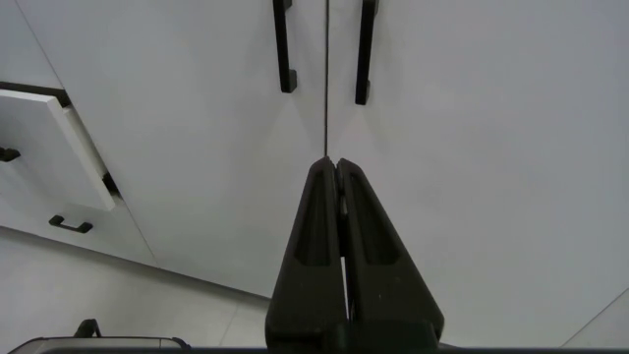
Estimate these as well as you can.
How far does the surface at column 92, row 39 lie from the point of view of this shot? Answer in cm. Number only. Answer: 39.5
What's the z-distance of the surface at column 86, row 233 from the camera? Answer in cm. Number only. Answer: 74.2
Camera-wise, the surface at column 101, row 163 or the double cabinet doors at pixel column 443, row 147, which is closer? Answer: double cabinet doors at pixel column 443, row 147
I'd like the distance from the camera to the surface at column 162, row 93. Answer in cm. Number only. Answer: 41.8
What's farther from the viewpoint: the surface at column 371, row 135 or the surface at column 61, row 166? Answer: surface at column 61, row 166
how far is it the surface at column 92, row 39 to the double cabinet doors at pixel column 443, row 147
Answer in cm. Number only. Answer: 44.5
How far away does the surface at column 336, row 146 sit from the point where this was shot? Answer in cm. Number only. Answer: 39.6
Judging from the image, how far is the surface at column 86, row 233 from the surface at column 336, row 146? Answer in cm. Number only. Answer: 67.5
